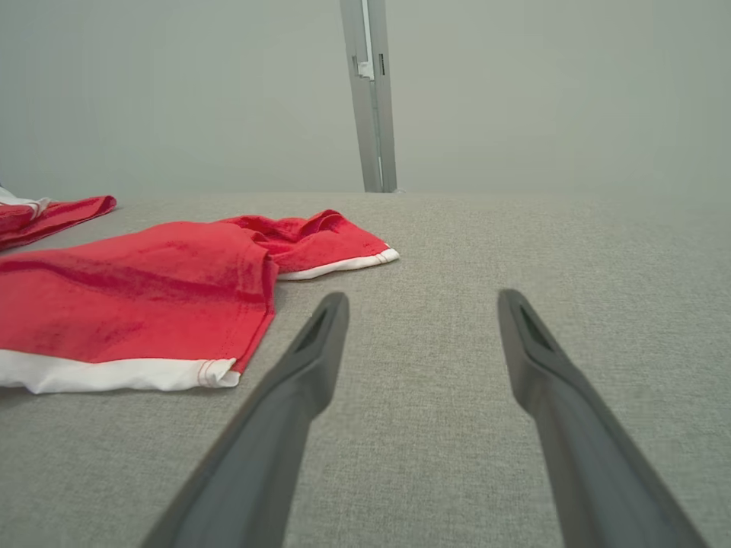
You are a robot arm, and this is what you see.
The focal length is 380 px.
Query: distance from camera to the spot at (148, 495)? Roughly is fine.
Result: approx. 19 cm
Query: Do you think the garment near (113, 297) or the spot at (285, 142) is closer to the camera?
Result: the garment near (113, 297)
Query: Could you work out the distance between the spot at (716, 296) and the garment near (113, 297)? Roughly is fine.
Result: approx. 44 cm
Query: Please estimate how far the spot at (148, 495) lies from the spot at (285, 142). Roughly is fine.
Result: approx. 73 cm
Query: How much more distant from the viewpoint is the spot at (139, 224) than the spot at (166, 235)? Roughly is fine.
Result: approx. 17 cm
Query: In this picture, how far from the camera is the spot at (266, 326)? Roughly is fine.
Result: approx. 27 cm
Query: Need the farther of the spot at (716, 296) and the spot at (327, 184) from the camera.
Result: the spot at (327, 184)
